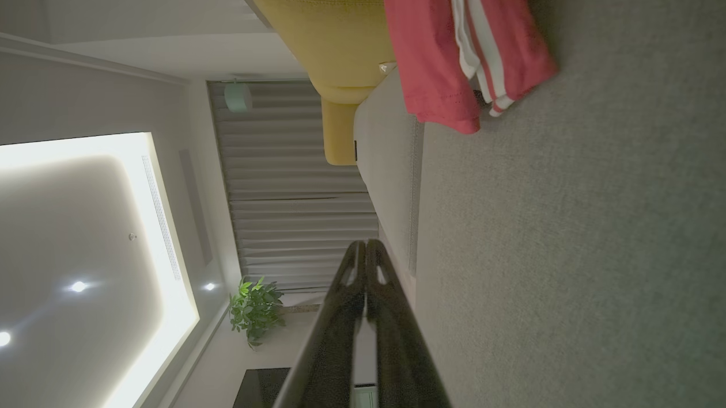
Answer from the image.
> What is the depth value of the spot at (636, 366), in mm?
Depth: 106 mm.
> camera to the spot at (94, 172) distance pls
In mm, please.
It's 2164 mm away.
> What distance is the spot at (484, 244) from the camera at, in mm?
214 mm or so.
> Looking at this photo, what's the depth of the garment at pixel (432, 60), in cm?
Close to 20 cm.
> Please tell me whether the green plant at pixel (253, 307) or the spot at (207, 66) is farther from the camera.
I think the green plant at pixel (253, 307).
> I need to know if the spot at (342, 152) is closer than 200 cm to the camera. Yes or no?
no
